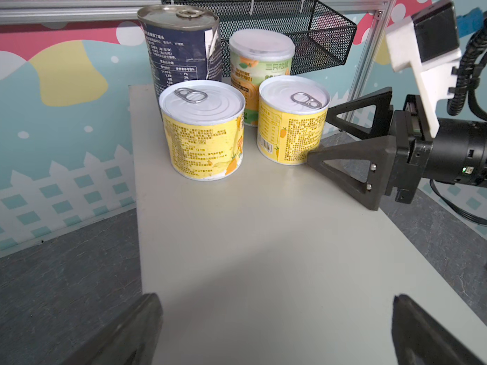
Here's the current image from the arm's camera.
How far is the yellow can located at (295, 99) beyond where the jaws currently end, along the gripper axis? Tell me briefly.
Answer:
Approx. 18.3cm.
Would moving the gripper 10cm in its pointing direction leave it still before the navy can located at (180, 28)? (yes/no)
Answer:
Yes.
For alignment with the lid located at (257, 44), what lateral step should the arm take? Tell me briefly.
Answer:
Around 1.5cm left.
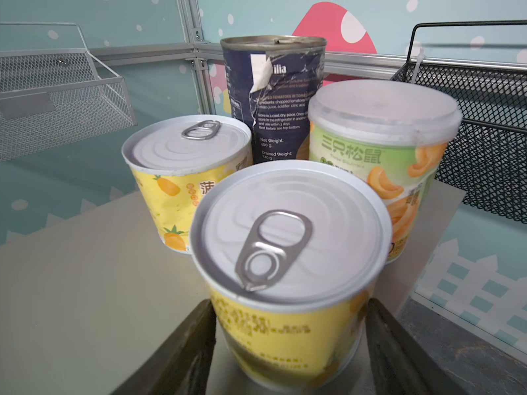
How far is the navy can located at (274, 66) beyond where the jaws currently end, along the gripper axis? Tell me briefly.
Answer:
Approx. 8.8cm.
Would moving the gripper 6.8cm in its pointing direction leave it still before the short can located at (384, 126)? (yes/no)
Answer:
No.
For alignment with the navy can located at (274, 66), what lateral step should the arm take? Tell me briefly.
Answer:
Around 0.7cm left.
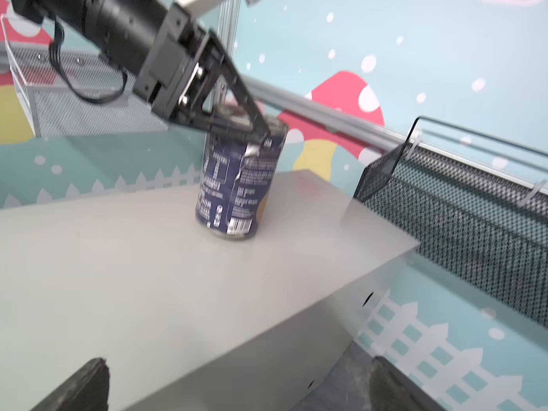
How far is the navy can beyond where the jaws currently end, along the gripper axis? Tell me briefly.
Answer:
Approx. 16.9cm.
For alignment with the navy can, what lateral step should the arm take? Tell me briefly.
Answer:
Around 0.5cm right.
